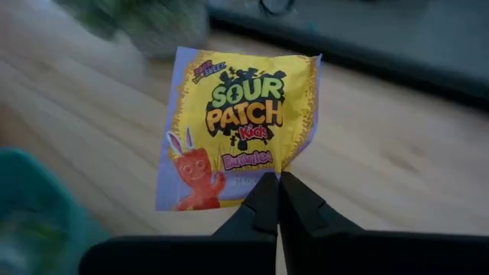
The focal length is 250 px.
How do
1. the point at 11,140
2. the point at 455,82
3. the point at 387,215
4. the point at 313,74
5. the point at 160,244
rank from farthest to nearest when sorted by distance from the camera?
the point at 11,140
the point at 455,82
the point at 387,215
the point at 313,74
the point at 160,244

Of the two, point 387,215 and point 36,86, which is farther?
point 36,86

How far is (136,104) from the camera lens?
248 mm

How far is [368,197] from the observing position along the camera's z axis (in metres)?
0.174

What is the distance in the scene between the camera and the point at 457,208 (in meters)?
0.164

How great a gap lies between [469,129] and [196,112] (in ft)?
0.731

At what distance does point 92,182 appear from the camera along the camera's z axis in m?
0.200

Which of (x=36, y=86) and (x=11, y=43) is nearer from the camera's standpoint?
(x=36, y=86)

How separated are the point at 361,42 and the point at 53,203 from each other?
293mm

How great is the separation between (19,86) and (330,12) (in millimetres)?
387

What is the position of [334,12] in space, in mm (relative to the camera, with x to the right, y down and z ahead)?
(116, -168, 328)

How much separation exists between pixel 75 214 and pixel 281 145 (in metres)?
0.107

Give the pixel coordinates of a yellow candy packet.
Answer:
(237, 125)

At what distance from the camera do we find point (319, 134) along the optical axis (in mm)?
208

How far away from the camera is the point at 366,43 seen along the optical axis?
0.810 feet

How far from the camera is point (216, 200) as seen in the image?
104 mm

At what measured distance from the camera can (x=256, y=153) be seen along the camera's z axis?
0.103m

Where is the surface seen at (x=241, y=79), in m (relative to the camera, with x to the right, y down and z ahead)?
(-0.002, -0.026, 0.107)
